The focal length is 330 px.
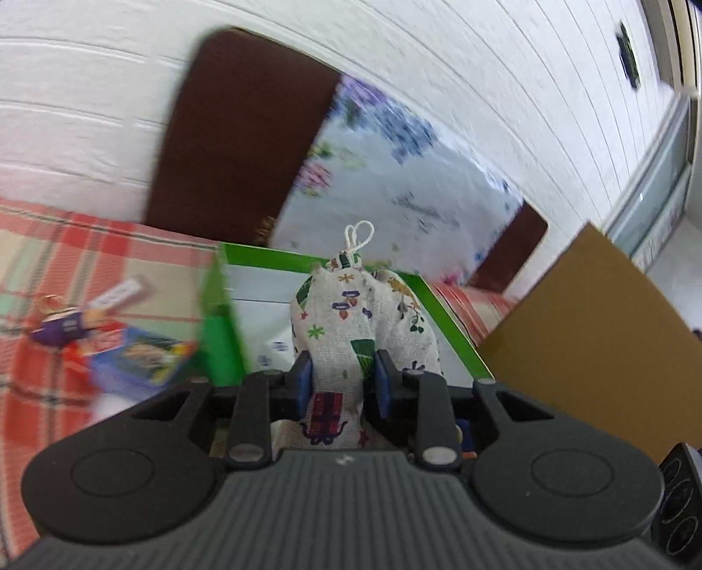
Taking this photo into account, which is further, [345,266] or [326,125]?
[326,125]

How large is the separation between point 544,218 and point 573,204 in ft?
0.492

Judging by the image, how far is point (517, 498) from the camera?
0.144 feet

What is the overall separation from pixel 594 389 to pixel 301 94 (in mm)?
452

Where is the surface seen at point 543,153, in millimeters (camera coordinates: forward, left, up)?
(560, -429, 274)

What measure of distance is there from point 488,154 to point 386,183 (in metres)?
0.225

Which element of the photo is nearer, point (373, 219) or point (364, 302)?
point (364, 302)

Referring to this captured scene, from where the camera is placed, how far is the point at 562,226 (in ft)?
2.624

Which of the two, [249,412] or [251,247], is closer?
[249,412]

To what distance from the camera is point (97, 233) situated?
0.281 m

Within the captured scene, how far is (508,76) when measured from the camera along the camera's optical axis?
0.403 metres

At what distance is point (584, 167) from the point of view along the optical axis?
65.7 centimetres

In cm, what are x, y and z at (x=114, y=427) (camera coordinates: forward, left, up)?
(6.0, 5.6, -3.6)

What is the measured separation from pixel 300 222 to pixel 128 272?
230 mm

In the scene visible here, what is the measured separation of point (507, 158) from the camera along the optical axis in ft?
1.743

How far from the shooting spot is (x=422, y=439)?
6.5cm

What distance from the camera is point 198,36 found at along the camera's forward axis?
23.9 cm
